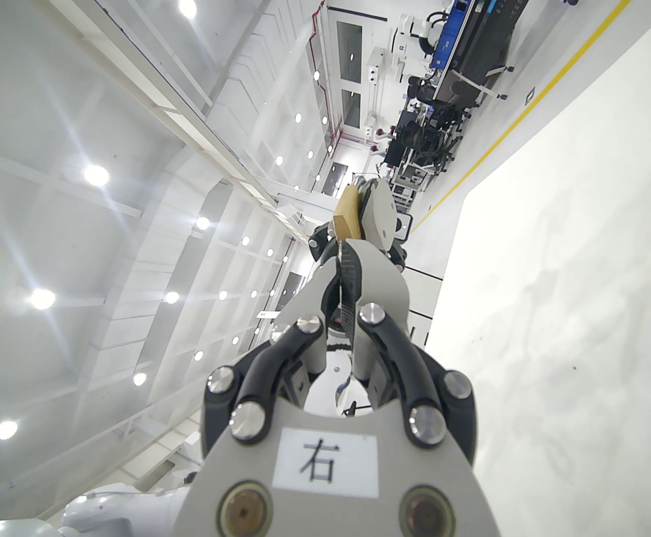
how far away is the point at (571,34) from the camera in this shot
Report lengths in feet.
4.8
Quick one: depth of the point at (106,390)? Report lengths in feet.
11.5
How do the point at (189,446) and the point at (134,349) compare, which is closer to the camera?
point at (134,349)
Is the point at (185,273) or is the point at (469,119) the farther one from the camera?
point at (185,273)
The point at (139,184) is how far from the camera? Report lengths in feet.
11.1
